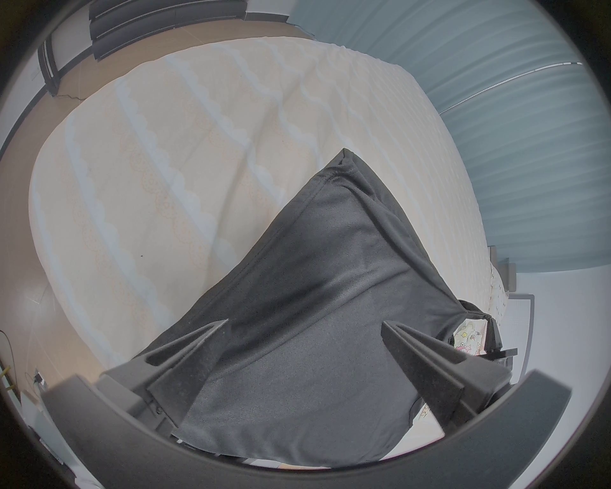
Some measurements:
What's the length of the vector from the surface at 401,220 to the surface at 335,293? In cm, please. Number only.
16.1

quick check: the surface at 335,293 or the surface at 186,188 closer to cam?
surface at 186,188

Could you check which is nearer to the camera, the surface at 249,348 or the surface at 290,118?
surface at 249,348

